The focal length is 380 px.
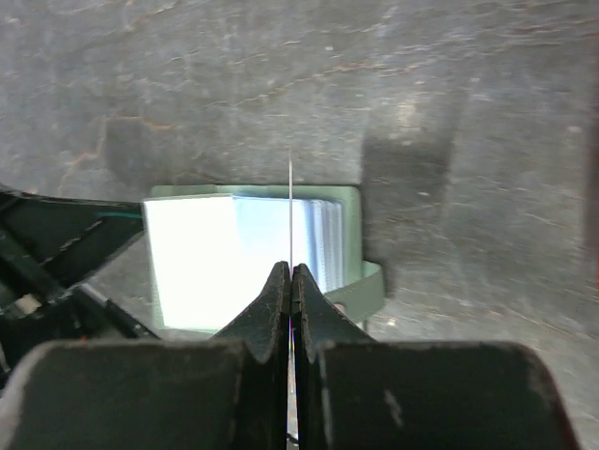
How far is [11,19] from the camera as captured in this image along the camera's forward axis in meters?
0.35

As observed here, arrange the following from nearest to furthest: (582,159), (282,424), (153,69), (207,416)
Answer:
1. (207,416)
2. (282,424)
3. (582,159)
4. (153,69)

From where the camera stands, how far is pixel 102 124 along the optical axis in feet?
1.01

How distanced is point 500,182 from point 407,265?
0.06 meters

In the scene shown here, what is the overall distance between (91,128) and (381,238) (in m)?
0.26

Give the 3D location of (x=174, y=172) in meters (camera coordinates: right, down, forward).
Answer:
(-0.091, -0.038, 0.274)

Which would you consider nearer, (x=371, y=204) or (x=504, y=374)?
(x=504, y=374)

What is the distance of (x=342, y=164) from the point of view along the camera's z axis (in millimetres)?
203

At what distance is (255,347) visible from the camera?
0.07m

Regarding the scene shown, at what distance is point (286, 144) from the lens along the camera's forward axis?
21.8 centimetres

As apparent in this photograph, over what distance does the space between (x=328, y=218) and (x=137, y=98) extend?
178 millimetres

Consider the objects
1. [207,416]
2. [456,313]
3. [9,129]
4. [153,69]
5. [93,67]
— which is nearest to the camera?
[207,416]

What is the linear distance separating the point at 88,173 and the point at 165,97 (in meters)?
0.13

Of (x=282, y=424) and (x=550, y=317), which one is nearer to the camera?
(x=282, y=424)

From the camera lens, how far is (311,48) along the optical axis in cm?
19.8

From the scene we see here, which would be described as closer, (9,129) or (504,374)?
(504,374)

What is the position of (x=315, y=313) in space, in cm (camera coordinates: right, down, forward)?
(0.4, 2.2, 9.5)

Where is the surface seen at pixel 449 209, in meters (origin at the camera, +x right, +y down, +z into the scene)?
(0.071, -0.008, 0.179)

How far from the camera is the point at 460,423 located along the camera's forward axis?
0.099 feet

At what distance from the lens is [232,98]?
23.1cm

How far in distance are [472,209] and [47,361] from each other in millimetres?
175

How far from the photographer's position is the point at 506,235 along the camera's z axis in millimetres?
168

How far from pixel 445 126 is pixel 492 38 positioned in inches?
1.51
